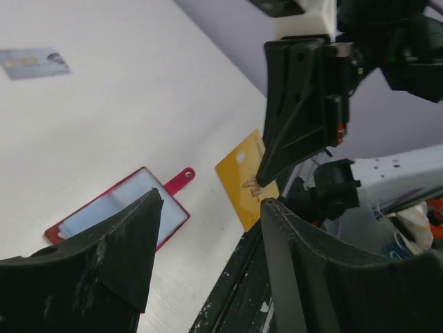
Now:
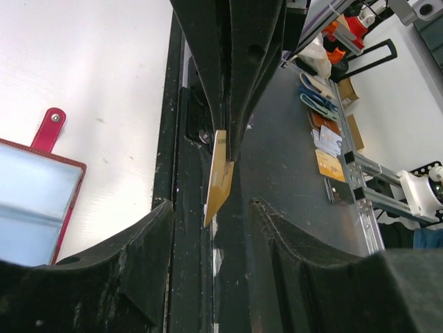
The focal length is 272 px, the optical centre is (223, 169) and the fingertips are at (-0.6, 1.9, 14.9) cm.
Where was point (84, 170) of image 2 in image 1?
[187, 218]
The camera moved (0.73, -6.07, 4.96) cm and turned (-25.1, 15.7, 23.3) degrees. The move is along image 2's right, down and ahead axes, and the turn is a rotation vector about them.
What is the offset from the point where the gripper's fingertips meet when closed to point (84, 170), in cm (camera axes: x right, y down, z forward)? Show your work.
Match in image 1: (187, 218)
Lens distortion: small
Without the rotation = (187, 218) rotated by (25.1, -15.7, -23.3) degrees = (106, 126)
Parallax in y = 126 − 170 = -44 px
Pixels from centre = 126 − 169 = -43 px
Depth = (focal length × move down − pixels from centre × move ahead) / parallax = (272 × (-6.07) − (-43) × 4.96) / (-44) = (-1651.04 − (-213.28)) / (-44) = -1437.76 / (-44) = 32.7 cm
Right of the camera = (x − centre x) × depth / focal length = (84 − 223) × 32.7 / 272 = -16.7 cm
Down from the camera = (y − centre y) × depth / focal length = (170 − 169) × 32.7 / 272 = 0.1 cm
Offset = (right, down, depth) − fingertips = (-16.7, 0.1, 32.7) − (-0.6, 1.9, 14.9) = (-16.1, -1.8, 17.8) cm
Between the fingers? no
